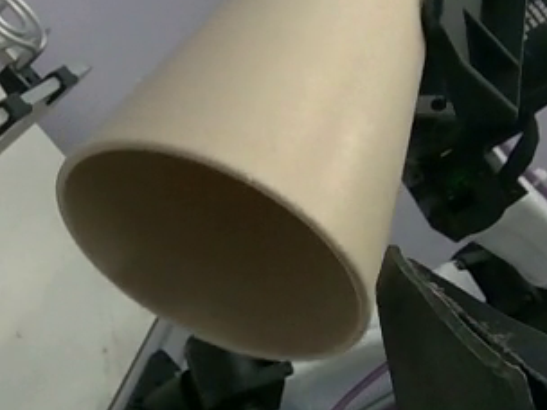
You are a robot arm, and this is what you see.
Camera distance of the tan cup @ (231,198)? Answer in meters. About 0.233 m.
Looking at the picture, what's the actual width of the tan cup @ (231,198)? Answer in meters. About 0.073 m.
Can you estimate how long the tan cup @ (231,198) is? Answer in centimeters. About 11.8 cm.
